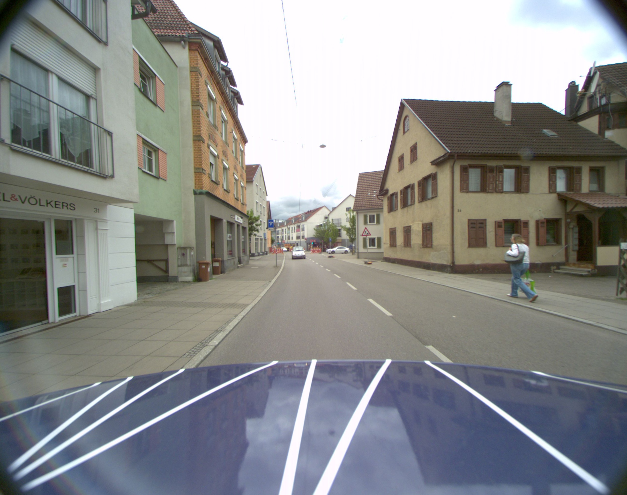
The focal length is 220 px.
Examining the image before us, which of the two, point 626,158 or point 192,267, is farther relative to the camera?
point 626,158

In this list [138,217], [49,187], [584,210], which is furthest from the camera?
[584,210]

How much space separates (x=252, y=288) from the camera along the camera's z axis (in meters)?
9.02

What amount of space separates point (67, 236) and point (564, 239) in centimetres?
2018

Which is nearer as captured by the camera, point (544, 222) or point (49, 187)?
point (49, 187)

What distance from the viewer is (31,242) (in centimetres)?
575

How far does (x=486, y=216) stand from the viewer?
10.9 m

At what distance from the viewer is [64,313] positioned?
4910 mm

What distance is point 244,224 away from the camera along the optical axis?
18.4 metres

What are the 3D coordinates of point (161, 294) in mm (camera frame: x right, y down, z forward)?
(-5531, 1598, 7964)

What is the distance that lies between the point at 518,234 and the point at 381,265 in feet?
26.1

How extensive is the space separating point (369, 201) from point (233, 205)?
15.1 m

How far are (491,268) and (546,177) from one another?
216 inches

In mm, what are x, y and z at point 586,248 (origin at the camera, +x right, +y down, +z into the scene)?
(14431, -104, 11692)

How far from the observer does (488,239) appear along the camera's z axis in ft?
35.9

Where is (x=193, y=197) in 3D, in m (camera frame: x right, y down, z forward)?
(-5.46, -2.39, 9.94)

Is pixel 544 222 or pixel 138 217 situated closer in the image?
pixel 138 217

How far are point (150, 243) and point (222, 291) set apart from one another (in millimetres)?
4290

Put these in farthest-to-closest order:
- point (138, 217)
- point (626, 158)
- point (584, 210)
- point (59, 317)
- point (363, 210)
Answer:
point (363, 210), point (626, 158), point (584, 210), point (138, 217), point (59, 317)

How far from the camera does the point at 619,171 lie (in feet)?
37.5

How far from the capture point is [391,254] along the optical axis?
17.5m

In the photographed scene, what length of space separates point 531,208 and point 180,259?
1705 cm

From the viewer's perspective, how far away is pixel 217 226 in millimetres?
12668
